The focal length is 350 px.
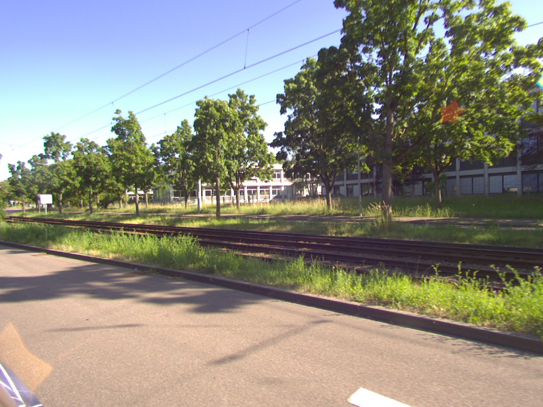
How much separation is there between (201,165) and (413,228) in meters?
14.2

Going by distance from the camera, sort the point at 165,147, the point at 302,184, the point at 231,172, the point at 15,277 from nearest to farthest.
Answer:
the point at 15,277, the point at 231,172, the point at 165,147, the point at 302,184

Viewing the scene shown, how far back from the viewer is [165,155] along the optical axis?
150ft

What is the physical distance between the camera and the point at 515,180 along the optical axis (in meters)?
39.0

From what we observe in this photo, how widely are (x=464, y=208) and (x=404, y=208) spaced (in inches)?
220

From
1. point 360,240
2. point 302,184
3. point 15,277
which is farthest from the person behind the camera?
point 302,184

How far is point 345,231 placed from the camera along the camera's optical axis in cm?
1497

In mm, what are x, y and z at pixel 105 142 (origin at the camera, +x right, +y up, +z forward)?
(-31151, 11101, 66225)

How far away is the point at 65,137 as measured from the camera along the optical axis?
48.7m

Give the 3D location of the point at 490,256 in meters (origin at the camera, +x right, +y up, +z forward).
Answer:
(6.20, -1.46, 9.60)

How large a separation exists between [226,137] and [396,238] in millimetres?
11989

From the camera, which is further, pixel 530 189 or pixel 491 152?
pixel 530 189

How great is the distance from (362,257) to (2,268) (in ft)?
31.3

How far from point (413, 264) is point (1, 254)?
1299 cm

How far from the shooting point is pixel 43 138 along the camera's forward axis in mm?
47884

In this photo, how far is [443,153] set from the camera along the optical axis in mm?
22508

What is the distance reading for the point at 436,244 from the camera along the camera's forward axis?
1145 cm

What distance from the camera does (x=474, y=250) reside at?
32.7ft

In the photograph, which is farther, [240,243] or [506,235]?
[240,243]

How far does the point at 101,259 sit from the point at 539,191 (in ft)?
142

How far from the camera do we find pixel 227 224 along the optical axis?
21.6 m

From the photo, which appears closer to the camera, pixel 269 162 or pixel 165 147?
pixel 269 162

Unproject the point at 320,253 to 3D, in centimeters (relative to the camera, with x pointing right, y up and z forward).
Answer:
(159, -155, 1103)
